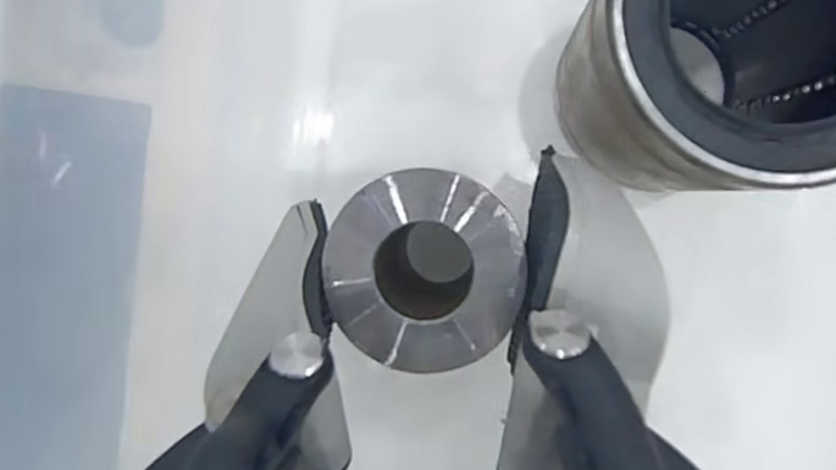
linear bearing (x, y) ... (763, 26)
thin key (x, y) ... not in the image
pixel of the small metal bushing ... (370, 316)
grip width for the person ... no person in view
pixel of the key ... not in this picture
